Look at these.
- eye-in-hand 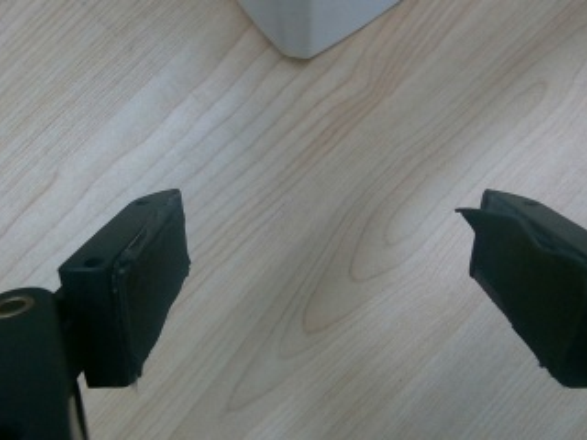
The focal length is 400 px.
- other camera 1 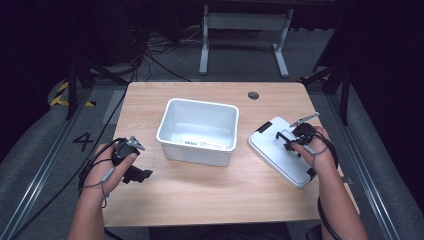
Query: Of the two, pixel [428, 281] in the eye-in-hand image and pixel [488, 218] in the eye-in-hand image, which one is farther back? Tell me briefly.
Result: Probably pixel [428, 281] in the eye-in-hand image.
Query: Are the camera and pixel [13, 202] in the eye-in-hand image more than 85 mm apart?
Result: yes
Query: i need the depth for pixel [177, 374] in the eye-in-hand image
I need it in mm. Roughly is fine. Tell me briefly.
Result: Close to 172 mm.
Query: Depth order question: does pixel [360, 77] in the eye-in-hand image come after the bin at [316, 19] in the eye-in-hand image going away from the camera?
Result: yes
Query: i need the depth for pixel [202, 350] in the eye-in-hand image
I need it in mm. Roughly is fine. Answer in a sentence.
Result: I'd estimate 173 mm.
